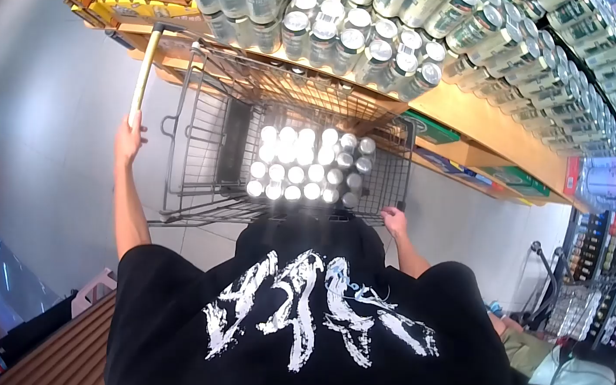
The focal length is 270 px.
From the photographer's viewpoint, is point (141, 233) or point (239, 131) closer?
point (141, 233)

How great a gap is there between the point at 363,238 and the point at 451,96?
509mm

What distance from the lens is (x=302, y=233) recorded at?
1.906 ft

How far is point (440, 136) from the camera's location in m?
0.96

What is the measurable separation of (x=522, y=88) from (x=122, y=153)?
1.01 m

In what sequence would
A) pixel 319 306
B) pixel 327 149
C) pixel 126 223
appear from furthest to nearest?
pixel 327 149 → pixel 126 223 → pixel 319 306

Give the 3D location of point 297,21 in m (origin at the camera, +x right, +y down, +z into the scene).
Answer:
(-0.022, -0.376, 0.502)

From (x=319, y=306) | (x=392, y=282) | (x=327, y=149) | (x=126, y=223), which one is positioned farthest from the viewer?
(x=327, y=149)

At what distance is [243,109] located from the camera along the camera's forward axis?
82.7 centimetres

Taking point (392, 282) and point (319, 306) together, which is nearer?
point (319, 306)

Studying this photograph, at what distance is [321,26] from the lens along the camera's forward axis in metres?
0.50

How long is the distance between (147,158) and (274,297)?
165.9cm

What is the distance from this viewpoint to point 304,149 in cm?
87.7

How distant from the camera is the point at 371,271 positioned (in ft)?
1.65

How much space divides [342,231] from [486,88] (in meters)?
0.59

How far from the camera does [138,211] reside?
0.42 meters

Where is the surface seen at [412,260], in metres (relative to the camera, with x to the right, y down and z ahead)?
(0.235, 0.153, 0.554)

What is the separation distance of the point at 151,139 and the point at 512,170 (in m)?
2.00

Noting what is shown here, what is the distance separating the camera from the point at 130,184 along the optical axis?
1.435 ft

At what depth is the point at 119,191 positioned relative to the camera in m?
0.42

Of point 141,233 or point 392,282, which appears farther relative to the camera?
point 392,282

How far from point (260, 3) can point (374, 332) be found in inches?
22.25

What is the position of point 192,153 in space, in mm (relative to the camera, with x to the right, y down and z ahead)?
(-589, -198, 1264)
